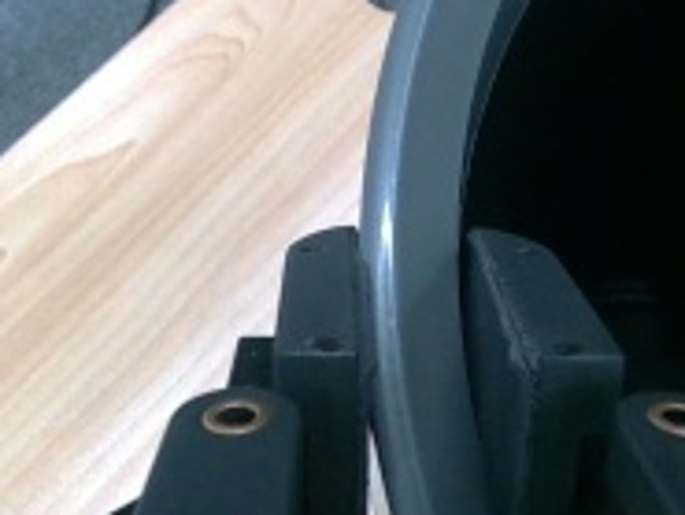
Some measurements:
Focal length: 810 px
1. the depth at the surface at (31, 409)?
[1] 0.201 m
[2] 0.699 m
[3] 0.375 m
[4] 1.304 m
3
2. Judging from the image, how far is the surface at (301, 124) from the surface at (546, 457)?
[1] 0.782 m
[2] 0.366 m
[3] 0.171 m
[4] 1.673 m
2
3. How much distance separates the camera from the surface at (546, 379)?
[1] 0.333 m
[2] 0.036 m
[3] 0.075 m
[4] 0.158 m
3
